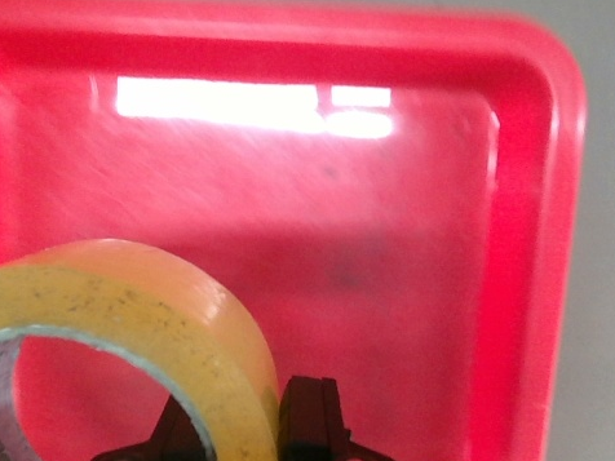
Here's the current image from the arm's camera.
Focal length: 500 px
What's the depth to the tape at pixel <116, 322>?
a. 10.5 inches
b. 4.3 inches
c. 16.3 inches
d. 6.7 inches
b
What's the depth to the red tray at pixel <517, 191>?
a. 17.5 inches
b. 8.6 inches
b
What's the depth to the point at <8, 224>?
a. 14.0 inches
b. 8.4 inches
b
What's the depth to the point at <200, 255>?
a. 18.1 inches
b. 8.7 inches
b
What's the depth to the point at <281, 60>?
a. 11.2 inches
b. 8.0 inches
b
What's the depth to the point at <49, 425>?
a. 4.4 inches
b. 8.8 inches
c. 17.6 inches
b
